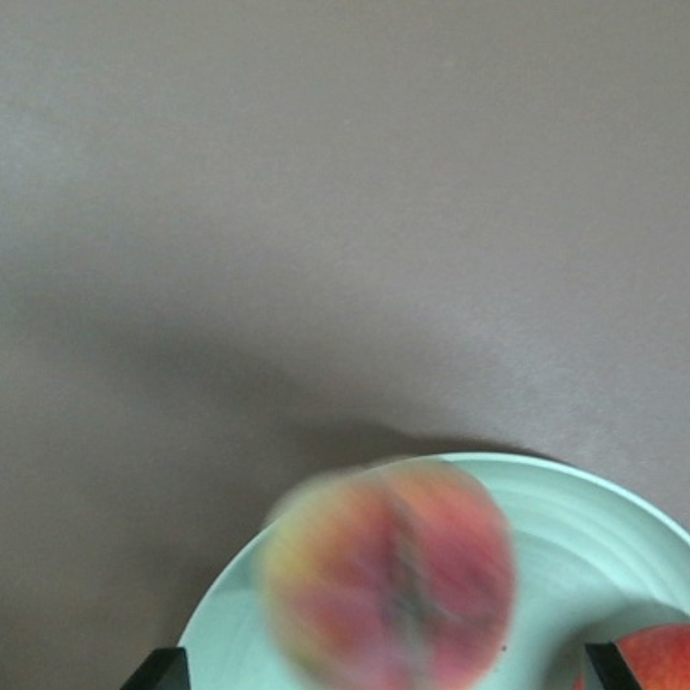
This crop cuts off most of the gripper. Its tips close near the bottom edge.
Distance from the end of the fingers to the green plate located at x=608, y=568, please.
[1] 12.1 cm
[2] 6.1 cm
1

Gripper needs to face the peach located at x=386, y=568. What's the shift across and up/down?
Left 0.2 cm and up 1.0 cm.

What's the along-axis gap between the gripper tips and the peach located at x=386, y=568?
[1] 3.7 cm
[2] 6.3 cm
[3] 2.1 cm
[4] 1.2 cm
1

